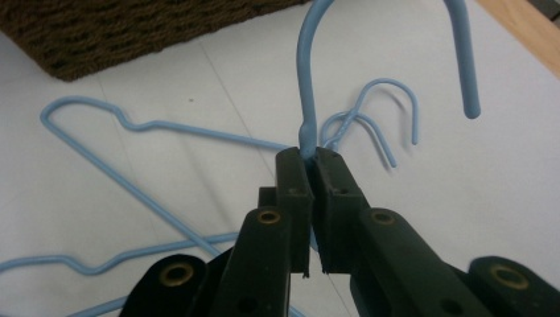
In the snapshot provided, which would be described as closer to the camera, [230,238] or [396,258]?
[396,258]

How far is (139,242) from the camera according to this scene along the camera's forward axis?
193 millimetres

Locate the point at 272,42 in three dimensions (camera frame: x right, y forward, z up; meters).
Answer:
(-0.006, 0.270, 0.108)

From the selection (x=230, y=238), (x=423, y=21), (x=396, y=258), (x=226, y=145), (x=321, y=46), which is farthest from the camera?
(x=423, y=21)

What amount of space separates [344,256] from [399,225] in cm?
1.9

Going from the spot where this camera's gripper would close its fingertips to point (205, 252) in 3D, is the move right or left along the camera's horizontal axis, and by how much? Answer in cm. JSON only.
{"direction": "left", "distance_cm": 5.9}

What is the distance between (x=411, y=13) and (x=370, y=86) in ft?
0.379

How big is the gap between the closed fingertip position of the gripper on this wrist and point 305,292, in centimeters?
11.4

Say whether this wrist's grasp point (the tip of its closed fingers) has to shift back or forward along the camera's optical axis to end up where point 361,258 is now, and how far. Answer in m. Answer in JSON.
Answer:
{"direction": "back", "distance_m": 0.042}

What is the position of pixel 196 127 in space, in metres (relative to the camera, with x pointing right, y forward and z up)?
(-0.067, 0.229, 0.024)

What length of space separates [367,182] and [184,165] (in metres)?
0.142

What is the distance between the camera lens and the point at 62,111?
0.225m

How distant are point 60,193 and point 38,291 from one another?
63 millimetres

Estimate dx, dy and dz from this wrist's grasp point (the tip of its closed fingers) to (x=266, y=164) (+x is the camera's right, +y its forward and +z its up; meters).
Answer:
(-0.019, 0.110, 0.002)

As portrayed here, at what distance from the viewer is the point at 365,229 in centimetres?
6.6

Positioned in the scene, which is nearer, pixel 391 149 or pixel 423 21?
pixel 391 149

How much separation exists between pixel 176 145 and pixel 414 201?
18.9cm

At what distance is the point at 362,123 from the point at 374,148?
0.024 m

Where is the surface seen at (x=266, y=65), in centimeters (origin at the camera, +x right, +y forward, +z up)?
(-1.2, 25.9, 8.4)

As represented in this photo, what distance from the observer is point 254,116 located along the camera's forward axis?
23.8 cm

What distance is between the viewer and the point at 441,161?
23.6cm

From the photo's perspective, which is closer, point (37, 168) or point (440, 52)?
point (37, 168)

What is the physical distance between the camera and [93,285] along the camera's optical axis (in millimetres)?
181

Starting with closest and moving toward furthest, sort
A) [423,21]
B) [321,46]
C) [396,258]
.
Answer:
[396,258]
[321,46]
[423,21]

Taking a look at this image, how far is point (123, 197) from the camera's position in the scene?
204mm

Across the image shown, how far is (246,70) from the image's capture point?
0.836 feet

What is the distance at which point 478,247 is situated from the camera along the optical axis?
0.211 metres
